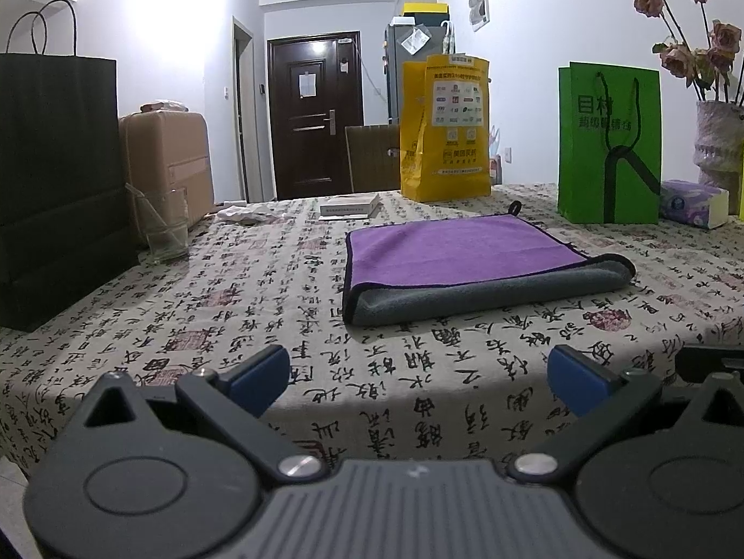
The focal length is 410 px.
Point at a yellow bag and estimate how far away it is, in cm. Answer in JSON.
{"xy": [444, 116], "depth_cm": 78.4}
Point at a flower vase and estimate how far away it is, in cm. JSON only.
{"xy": [724, 126], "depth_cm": 63.1}
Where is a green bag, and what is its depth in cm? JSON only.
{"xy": [609, 105], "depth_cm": 58.0}
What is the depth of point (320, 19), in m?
4.34
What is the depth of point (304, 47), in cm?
442.9
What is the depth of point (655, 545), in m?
0.04
